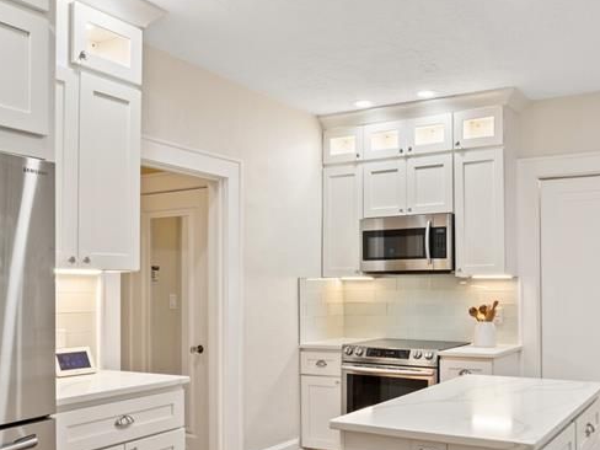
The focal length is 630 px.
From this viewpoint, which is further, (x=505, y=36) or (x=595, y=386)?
(x=505, y=36)

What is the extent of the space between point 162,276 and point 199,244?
18.3 inches

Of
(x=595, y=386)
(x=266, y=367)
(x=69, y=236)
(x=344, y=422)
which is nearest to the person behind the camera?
(x=344, y=422)

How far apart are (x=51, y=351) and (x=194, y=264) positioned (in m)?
2.11

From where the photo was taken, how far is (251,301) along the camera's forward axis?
172 inches

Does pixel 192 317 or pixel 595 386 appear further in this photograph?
pixel 192 317

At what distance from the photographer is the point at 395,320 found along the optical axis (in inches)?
202

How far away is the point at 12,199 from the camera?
229 cm

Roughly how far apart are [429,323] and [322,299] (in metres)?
0.89

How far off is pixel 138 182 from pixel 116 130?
0.86 feet

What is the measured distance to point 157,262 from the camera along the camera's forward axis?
4.74m

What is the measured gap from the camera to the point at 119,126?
3243 mm

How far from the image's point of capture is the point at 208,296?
4.33m

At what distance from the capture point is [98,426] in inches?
103

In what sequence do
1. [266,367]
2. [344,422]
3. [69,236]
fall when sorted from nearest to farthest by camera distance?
[344,422] → [69,236] → [266,367]

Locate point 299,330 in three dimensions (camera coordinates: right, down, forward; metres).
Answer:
(0.01, 0.81, 4.80)

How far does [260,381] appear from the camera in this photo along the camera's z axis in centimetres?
436

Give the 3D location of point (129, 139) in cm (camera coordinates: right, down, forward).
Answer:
(-81, -40, 328)

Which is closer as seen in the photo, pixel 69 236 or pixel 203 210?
pixel 69 236

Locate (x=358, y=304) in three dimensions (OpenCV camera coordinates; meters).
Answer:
(0.51, 0.69, 5.32)

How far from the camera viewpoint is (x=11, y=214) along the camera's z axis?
2.28 m

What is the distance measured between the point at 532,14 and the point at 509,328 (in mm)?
2322

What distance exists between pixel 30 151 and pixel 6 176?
0.19m
